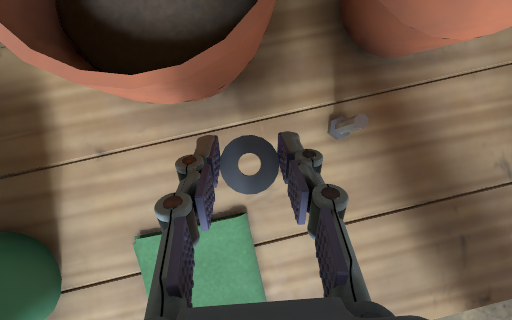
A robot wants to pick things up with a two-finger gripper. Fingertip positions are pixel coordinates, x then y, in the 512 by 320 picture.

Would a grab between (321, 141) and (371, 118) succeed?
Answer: Yes

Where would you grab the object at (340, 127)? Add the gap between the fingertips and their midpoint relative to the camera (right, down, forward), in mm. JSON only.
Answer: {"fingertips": [[337, 109], [347, 145]], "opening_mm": 34, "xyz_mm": [79, -30, 210]}

